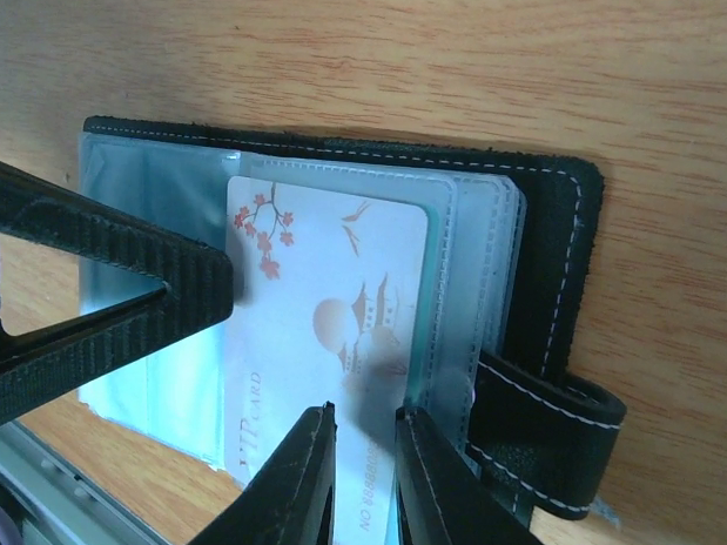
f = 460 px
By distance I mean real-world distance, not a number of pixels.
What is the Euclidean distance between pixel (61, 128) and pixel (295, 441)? 0.153 meters
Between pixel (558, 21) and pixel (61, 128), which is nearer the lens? pixel (558, 21)
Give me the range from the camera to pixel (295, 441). 0.075 meters
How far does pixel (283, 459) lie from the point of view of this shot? 0.069 meters
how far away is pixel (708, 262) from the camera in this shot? 0.078 meters
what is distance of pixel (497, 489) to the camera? 0.095 meters
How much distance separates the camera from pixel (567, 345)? 0.088 meters
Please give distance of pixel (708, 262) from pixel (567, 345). 0.027 meters
